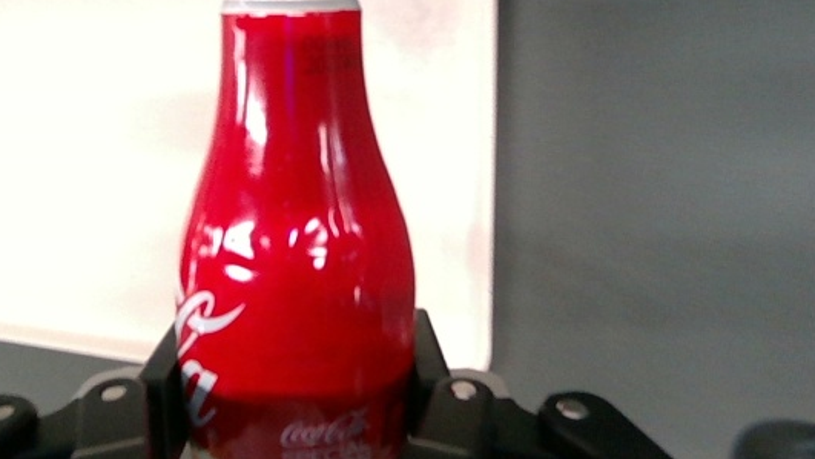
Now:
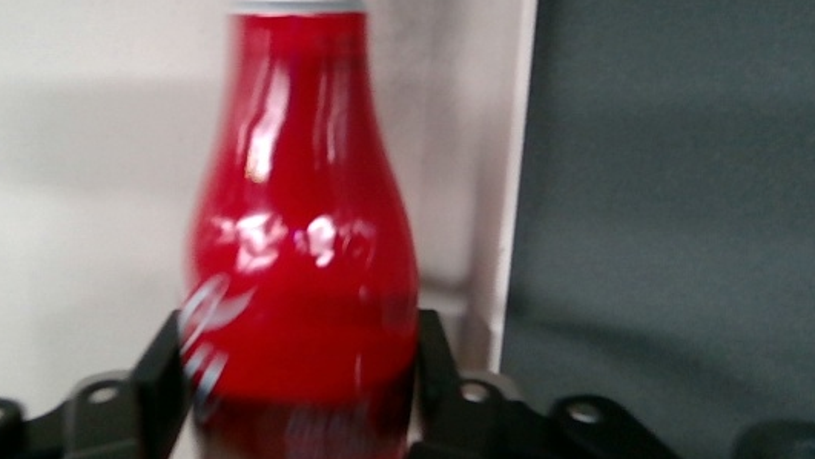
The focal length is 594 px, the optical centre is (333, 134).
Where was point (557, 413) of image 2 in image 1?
on the gripper
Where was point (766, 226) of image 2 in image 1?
[649, 115]
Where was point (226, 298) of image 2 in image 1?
moved
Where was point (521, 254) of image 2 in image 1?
[502, 145]
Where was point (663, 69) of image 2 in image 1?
[579, 26]
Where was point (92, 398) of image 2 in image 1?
on the gripper
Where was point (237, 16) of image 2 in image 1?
moved
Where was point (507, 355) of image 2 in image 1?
[499, 208]
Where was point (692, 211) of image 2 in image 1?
[604, 110]
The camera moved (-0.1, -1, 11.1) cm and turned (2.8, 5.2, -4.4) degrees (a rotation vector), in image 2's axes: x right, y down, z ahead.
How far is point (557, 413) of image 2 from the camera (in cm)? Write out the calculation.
Match in image 1: it moves with the camera, so can't triangulate
Depth ~ 10.1 cm
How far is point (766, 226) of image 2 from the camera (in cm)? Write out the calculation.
Match in image 1: (649, 115)
Lens distortion: small
Without the rotation = (649, 115) rotated by (-2.8, -5.2, 4.4) degrees = (582, 165)
Parallax in x = 582 - 766 = -184 px
Pixels from centre = 582 - 333 = 249 px
Depth = (focal length * move right - pixels from centre * move ahead) / parallax = (594 * (-0.1) - 249 * 11.1) / (-184) = (-59.4 - 2763.9) / (-184) = -2823.3 / (-184) = 15.3 cm
